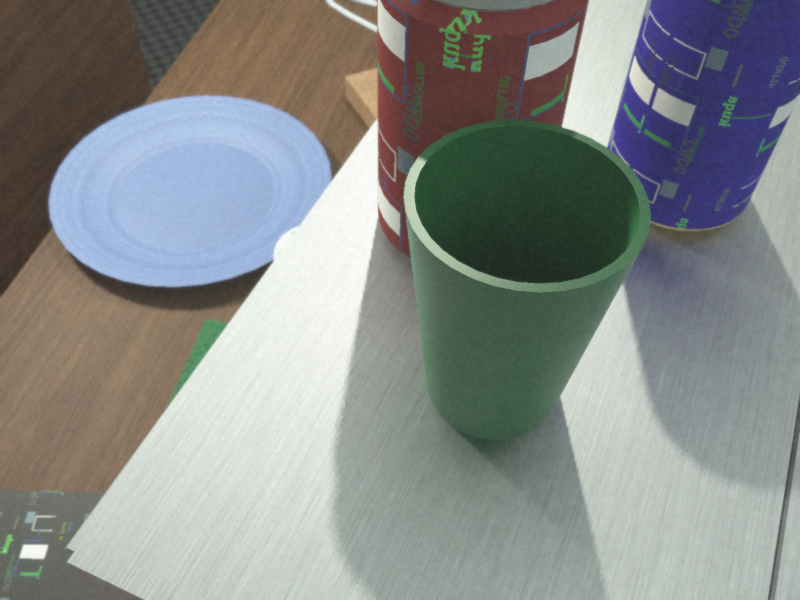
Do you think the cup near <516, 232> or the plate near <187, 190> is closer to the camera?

The cup

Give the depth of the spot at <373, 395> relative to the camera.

Roughly 30.5 cm

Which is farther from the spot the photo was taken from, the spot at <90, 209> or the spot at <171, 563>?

The spot at <90, 209>

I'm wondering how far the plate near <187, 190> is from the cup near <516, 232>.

Roughly 57.0 cm

